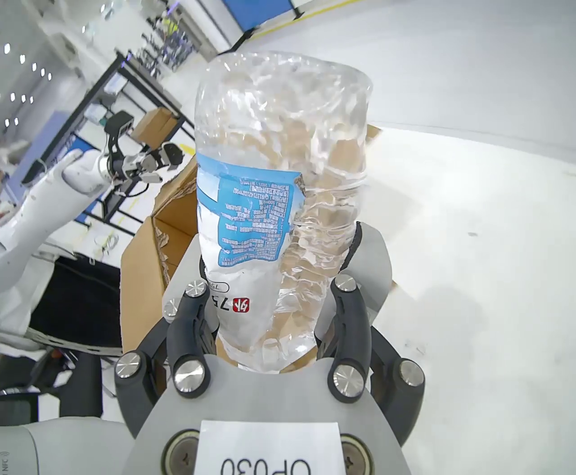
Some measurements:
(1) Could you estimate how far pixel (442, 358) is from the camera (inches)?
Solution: 9.3 inches
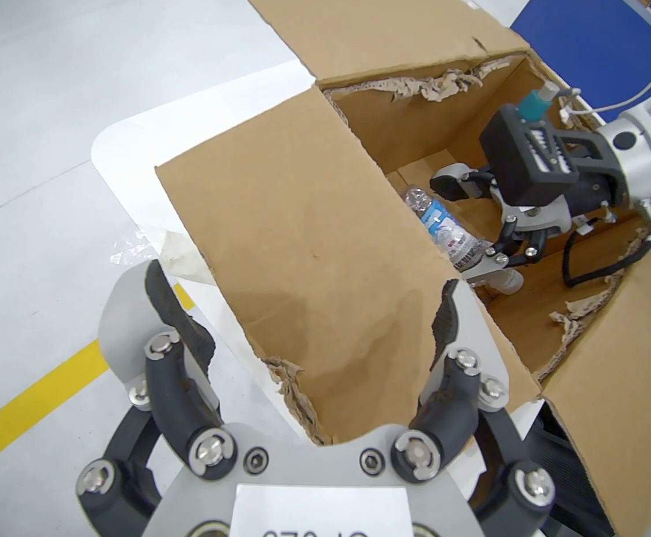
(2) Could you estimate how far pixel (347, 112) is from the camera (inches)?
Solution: 8.5 inches
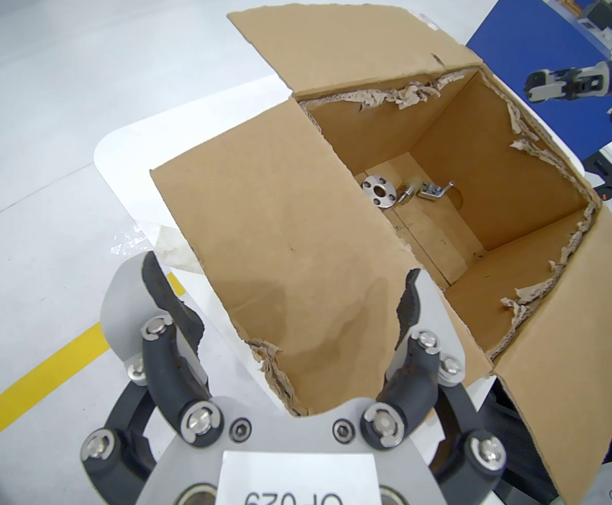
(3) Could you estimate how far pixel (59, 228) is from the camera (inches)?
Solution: 32.2 inches
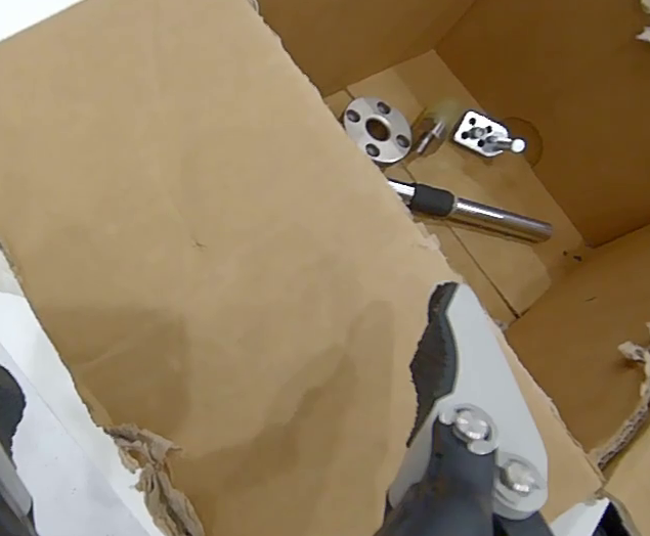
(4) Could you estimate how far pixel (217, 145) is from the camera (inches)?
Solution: 6.2 inches
